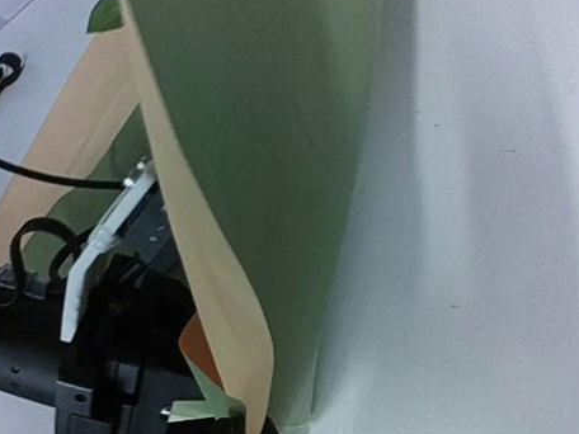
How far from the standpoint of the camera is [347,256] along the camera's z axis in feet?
0.725

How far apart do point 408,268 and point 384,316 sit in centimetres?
2.6

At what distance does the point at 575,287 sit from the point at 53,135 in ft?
1.476

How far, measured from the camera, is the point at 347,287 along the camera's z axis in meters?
0.217

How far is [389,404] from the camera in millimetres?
191

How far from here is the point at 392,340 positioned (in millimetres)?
199

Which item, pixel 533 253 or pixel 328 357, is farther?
pixel 328 357

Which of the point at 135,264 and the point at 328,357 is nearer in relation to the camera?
the point at 135,264

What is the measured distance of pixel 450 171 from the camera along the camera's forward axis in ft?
0.674

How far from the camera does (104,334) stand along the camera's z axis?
15.1 cm

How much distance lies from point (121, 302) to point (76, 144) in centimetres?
25.8

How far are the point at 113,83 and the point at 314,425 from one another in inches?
12.73

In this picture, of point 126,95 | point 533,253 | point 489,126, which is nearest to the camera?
point 533,253

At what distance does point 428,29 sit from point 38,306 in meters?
0.245

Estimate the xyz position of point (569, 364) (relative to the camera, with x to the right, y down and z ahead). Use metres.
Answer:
(0.123, 0.063, 0.157)

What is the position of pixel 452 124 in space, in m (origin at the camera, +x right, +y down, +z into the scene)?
(0.084, -0.046, 0.210)

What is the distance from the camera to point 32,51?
518mm

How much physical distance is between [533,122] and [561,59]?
4.1cm

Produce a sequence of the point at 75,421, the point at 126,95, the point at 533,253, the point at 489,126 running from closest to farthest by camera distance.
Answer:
the point at 75,421
the point at 533,253
the point at 489,126
the point at 126,95

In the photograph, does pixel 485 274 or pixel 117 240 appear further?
pixel 485 274

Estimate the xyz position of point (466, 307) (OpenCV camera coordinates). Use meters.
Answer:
(0.081, 0.041, 0.186)

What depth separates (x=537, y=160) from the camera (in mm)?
185

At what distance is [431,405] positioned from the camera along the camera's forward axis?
0.181 metres
